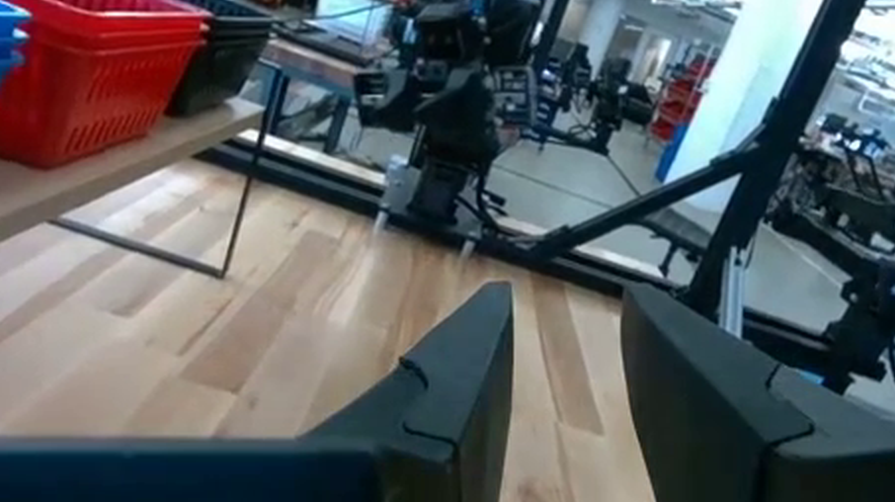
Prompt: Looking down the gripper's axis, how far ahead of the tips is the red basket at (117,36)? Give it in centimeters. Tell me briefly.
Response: Something like 17.1 cm.

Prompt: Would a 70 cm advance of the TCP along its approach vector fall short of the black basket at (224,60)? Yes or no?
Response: no

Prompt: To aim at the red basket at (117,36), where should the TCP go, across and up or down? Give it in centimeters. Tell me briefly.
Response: About 17.6 cm to the left and 3.1 cm up.

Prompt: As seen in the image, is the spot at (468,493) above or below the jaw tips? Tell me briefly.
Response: The spot at (468,493) appears below the jaw tips in the image.

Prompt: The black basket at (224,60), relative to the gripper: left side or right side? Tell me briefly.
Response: Left, no doubt.

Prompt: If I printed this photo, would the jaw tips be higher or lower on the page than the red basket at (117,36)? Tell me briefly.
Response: The jaw tips are lower in the photo.

